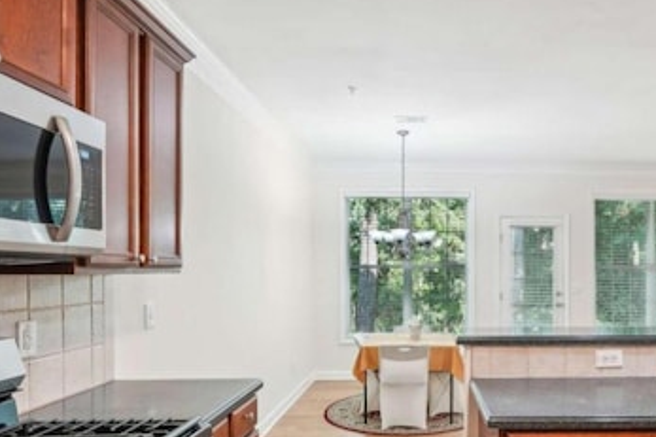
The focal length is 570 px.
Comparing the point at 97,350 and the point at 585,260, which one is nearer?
the point at 97,350

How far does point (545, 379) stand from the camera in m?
2.26

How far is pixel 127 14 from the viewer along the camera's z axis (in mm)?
2200

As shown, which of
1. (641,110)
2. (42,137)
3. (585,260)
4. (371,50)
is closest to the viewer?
(42,137)

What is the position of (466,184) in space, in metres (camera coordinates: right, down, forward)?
(1.69, -0.42, 6.84)

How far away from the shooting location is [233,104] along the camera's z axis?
4.30 metres

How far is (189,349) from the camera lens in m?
3.39

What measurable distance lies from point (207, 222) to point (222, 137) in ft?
2.11

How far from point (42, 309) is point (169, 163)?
0.69 meters

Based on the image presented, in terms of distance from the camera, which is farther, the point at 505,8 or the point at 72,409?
the point at 505,8

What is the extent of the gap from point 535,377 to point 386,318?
4.68 metres

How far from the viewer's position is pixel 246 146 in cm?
455

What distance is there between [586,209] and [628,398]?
5162 millimetres

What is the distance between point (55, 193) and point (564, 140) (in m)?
5.05

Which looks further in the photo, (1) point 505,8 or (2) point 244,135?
(2) point 244,135

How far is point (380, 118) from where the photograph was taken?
16.4ft

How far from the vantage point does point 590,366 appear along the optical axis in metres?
2.27

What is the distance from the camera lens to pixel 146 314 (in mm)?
2897

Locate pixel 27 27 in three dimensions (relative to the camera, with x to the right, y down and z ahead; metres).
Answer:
(-0.75, -0.48, 1.73)

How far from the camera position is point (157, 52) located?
240cm

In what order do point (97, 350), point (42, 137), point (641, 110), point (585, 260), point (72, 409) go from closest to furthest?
point (42, 137)
point (72, 409)
point (97, 350)
point (641, 110)
point (585, 260)

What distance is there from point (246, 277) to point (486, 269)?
335 cm

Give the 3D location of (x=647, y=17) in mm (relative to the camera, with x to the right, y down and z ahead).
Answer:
(1643, -1037, 2810)
